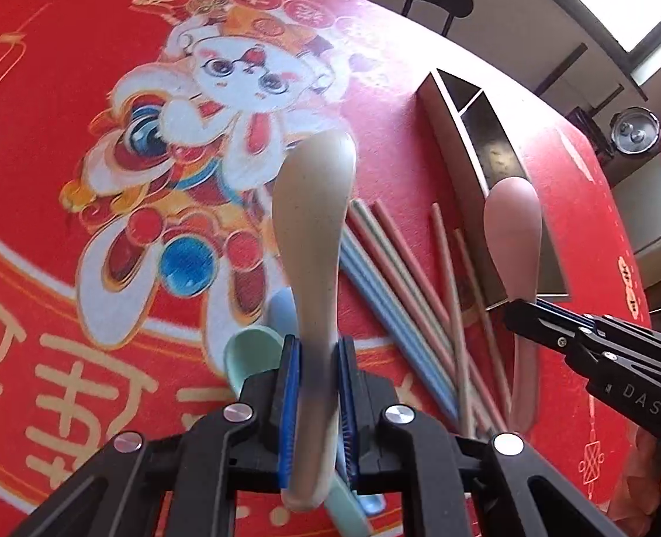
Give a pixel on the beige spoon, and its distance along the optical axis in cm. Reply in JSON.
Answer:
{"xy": [314, 238], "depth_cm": 12.2}

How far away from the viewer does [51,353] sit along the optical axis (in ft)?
0.492

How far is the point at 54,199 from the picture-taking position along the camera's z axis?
0.589 ft

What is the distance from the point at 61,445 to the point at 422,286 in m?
0.260

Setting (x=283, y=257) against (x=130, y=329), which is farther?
(x=130, y=329)

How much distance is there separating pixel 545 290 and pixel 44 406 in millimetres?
404

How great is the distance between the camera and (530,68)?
117.8 cm

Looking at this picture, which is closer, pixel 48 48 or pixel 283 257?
pixel 283 257

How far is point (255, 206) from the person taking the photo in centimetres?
23.8

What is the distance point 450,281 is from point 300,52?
27.6 centimetres

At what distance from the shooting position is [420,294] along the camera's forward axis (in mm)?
261

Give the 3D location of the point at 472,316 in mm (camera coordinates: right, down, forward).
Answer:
(116, 40, 278)

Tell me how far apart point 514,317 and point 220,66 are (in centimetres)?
30.7

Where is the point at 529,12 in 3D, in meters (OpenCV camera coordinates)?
(0.766, -0.949, 0.946)

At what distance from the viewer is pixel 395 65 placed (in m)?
0.394

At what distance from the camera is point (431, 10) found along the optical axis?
101.6cm

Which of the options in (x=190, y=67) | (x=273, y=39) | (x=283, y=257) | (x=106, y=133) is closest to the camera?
(x=283, y=257)

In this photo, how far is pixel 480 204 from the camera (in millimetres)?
292
